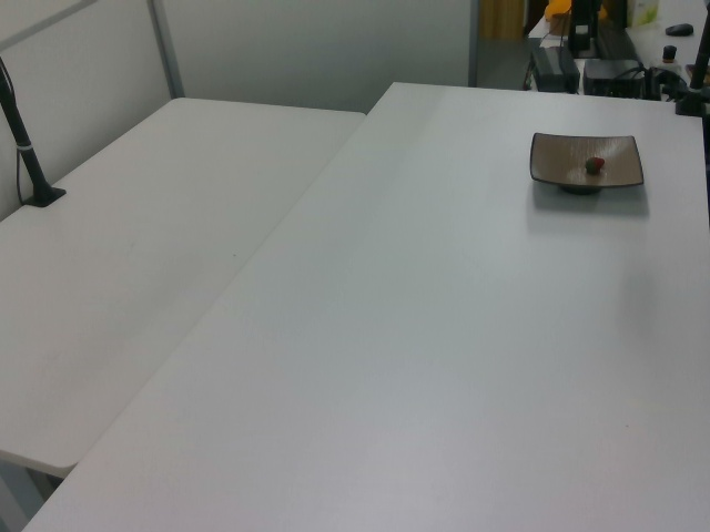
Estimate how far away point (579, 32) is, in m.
0.98
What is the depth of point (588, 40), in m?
0.99
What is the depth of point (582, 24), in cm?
97.1
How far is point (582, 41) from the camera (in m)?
0.98
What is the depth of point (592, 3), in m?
0.97
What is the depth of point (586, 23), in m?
0.97
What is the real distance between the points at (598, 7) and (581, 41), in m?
0.10
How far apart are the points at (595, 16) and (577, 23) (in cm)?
11.2
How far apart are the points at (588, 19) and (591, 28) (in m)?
0.12
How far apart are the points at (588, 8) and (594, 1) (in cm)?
3.5
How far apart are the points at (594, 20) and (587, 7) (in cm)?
12.2
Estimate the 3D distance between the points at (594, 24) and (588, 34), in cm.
9.3
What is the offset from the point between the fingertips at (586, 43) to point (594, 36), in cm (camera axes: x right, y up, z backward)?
2.2, 2.2, -3.0
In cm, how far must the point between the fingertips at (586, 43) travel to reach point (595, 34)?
4.4
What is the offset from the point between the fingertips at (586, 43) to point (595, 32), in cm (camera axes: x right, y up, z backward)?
2.3, 2.6, -2.7
